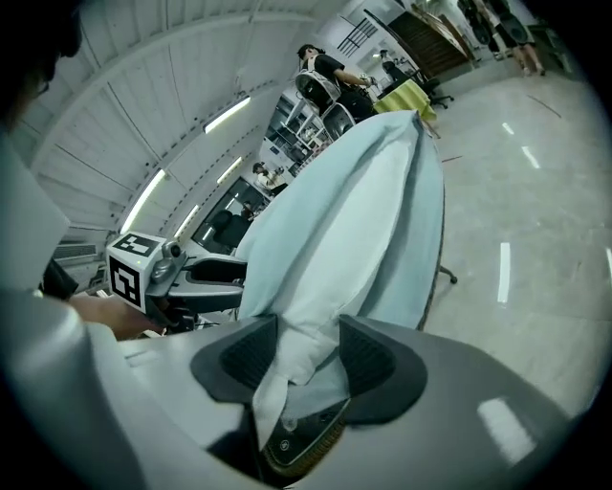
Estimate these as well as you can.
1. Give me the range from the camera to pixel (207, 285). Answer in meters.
0.148 meters
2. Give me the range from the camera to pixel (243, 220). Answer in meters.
1.553 meters
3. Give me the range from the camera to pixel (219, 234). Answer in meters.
1.299 meters
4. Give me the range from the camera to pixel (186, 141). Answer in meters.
1.881 meters
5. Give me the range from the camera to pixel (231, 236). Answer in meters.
1.359 meters
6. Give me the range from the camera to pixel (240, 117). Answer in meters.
2.847 meters
